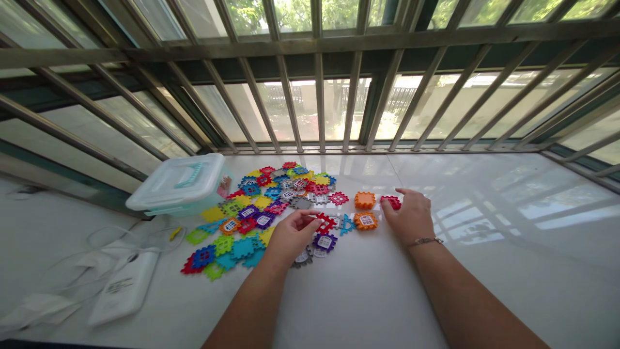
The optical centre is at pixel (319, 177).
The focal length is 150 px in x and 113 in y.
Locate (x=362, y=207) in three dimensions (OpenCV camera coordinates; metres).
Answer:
(0.119, 0.111, 0.419)

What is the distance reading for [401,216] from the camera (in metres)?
0.34

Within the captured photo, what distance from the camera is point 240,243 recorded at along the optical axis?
0.37m

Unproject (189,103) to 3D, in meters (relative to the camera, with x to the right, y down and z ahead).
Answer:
(-0.489, -0.366, 0.562)

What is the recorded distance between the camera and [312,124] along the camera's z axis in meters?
4.14

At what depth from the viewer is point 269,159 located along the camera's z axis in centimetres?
67.9

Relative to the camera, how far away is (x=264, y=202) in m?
0.47

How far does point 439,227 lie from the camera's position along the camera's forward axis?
899 millimetres

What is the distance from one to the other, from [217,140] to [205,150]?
0.09m

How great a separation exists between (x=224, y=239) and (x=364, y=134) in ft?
2.23

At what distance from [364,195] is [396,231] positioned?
0.14 m

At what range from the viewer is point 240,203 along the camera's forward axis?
1.497ft

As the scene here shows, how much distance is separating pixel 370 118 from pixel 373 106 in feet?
0.18

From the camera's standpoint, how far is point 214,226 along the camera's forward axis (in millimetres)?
417

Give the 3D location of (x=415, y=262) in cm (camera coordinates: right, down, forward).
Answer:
(19.4, 22.8, 30.3)

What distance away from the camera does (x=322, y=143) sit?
0.62 metres

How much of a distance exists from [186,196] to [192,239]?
0.547 feet

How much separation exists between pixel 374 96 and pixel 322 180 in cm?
41.6
